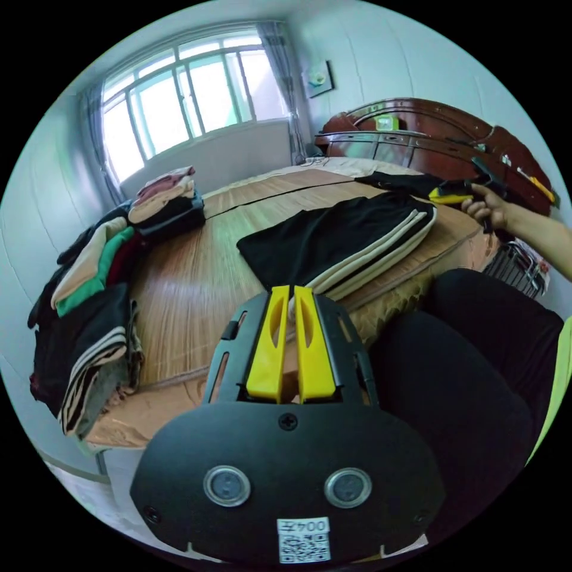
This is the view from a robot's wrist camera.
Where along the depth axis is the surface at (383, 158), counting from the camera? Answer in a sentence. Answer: The surface at (383, 158) sits 45 inches from the camera.
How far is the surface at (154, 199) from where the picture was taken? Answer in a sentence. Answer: The photo places the surface at (154, 199) at a depth of 24 inches.
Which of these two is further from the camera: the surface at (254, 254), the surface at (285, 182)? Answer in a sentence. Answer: Of the two, the surface at (254, 254) and the surface at (285, 182), the farther is the surface at (285, 182).
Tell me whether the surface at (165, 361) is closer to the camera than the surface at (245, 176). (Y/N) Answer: Y
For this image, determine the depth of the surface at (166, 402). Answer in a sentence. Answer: In camera coordinates, the surface at (166, 402) has a depth of 10 inches.
